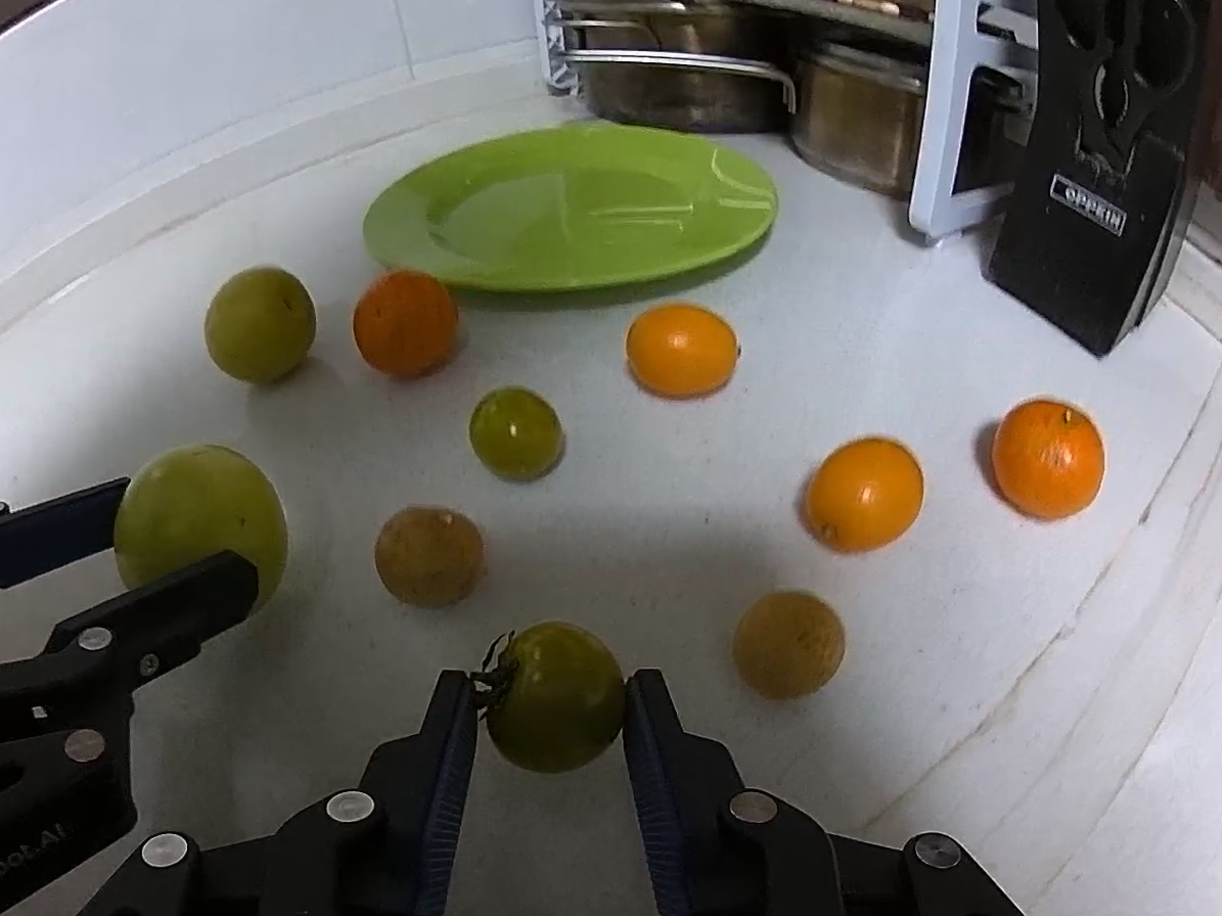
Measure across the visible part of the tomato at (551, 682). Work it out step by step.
Physical size ~ 2.9 cm
Edges: (541, 624), (566, 771)
Apparent size = sqrt((566 - 541)**2 + (771 - 624)**2) = 149 px
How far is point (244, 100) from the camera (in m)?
0.40
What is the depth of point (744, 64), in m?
0.33
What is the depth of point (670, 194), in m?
0.32
